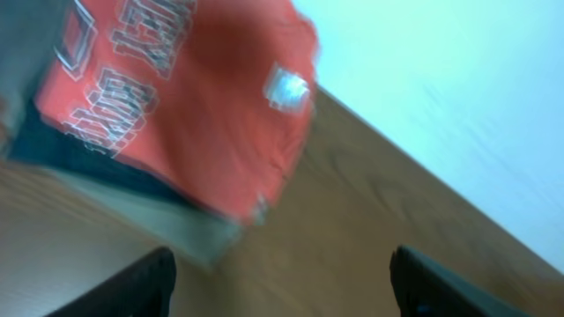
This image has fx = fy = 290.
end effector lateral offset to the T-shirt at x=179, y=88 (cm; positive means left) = +10
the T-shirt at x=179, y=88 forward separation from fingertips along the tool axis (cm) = 19
